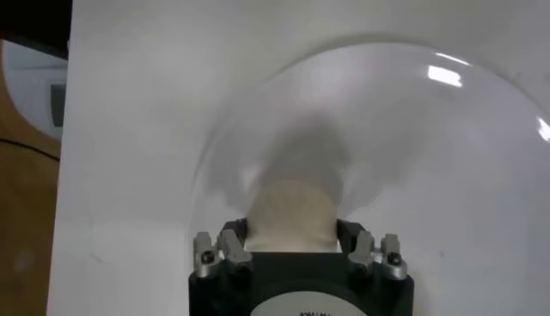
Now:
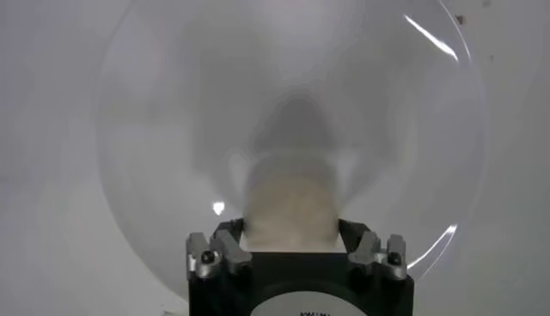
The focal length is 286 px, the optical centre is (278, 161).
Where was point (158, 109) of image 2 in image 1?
[244, 207]
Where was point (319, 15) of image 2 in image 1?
[404, 118]
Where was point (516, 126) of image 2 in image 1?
out of view
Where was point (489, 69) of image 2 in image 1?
out of view
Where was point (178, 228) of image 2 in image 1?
out of view
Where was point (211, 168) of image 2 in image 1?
hidden
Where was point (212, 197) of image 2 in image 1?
hidden
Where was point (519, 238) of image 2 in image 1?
out of view
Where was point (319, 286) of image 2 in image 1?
on the gripper
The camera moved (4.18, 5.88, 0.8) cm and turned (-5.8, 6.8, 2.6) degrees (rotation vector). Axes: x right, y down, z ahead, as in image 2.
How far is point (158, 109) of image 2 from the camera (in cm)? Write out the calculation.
In image 1: (244, 207)
Lens distortion: small
With the camera's turn undone = (244, 207) rotated by (5.8, -6.8, -2.6) degrees = (211, 181)
Shift in y = 181 − 109 = 72 px
Pixels from centre = 181 − 161 = 20 px
Depth = (focal length × move down − pixels from centre × move ahead) ÷ shift = (286 × 5.88 − 20 × 0.8) ÷ 72 = (1681.68 − 16) ÷ 72 = 1665.68 ÷ 72 = 23.1 cm
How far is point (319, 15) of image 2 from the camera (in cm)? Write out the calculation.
In image 1: (404, 118)
Lens distortion: small
With the camera's turn undone = (404, 118) rotated by (5.8, -6.8, -2.6) degrees = (365, 86)
Shift in y = 86 − 15 = 71 px
Pixels from centre = 86 − 161 = -75 px
Depth = (focal length × move down − pixels from centre × move ahead) ÷ shift = (286 × 5.88 − (-75) × 0.8) ÷ 71 = (1681.68 − (-60)) ÷ 71 = 1741.68 ÷ 71 = 24.5 cm
